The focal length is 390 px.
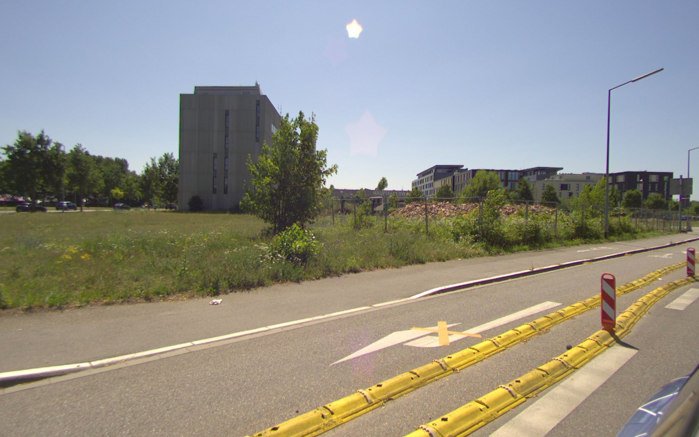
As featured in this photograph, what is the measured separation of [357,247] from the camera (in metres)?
11.7

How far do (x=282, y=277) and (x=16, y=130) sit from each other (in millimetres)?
59810

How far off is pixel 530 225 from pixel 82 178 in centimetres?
6420

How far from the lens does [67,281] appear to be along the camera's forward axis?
643 centimetres

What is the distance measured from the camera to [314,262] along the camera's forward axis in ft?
29.0

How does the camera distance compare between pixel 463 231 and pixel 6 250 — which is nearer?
pixel 6 250

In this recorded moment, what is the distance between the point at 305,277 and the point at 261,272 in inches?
39.1

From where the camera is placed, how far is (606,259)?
14179 mm

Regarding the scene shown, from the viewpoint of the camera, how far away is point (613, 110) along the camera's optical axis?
2263 cm

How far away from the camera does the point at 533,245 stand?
53.3 ft

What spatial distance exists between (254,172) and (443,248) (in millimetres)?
8577

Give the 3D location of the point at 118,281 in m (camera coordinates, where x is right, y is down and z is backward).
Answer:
(-3.86, 1.02, -6.46)

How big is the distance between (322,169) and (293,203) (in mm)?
1907

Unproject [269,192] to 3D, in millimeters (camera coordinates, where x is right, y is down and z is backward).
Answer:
(-3210, -1007, -15763)

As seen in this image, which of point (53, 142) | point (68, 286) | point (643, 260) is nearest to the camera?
point (68, 286)

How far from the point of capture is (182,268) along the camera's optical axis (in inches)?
296

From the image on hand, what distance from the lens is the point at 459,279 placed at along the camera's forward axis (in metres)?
8.55

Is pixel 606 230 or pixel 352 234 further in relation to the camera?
pixel 606 230

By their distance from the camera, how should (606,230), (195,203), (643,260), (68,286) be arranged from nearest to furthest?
(68,286) → (643,260) → (606,230) → (195,203)

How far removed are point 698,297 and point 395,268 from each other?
576 centimetres

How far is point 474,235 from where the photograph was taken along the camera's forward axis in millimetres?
14590

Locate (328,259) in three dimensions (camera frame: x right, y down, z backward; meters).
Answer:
(-0.49, 0.89, -9.00)

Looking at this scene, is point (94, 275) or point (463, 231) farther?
point (463, 231)
